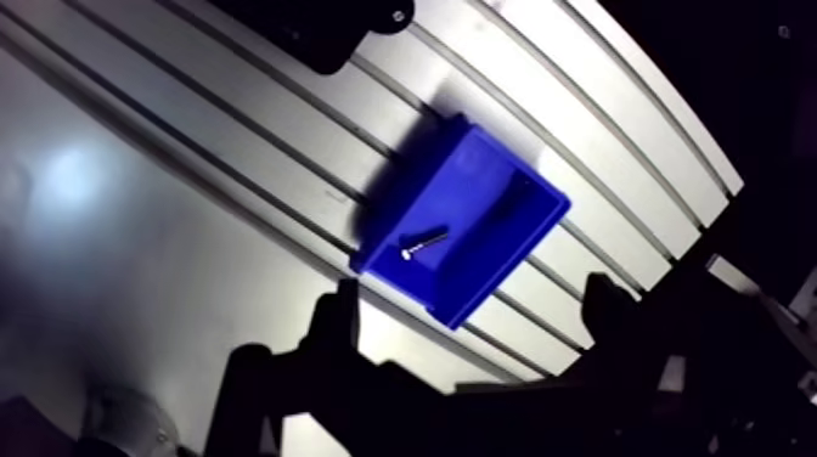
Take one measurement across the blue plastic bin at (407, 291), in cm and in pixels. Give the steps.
Physical span ≈ 13.2 cm
Opposite edges: (394, 179), (510, 274)
Span in the image = sqrt((510 - 394)^2 + (274 - 179)^2) = 150 px
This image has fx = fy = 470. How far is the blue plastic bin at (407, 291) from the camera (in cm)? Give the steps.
Depth = focal length * physical span / span in the image = 470 * 13.2 / 150 = 41.4 cm
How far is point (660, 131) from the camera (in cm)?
38.3
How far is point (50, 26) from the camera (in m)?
0.342
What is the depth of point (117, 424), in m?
0.495
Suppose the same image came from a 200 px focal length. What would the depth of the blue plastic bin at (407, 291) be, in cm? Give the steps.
Depth = focal length * physical span / span in the image = 200 * 13.2 / 150 = 17.6 cm
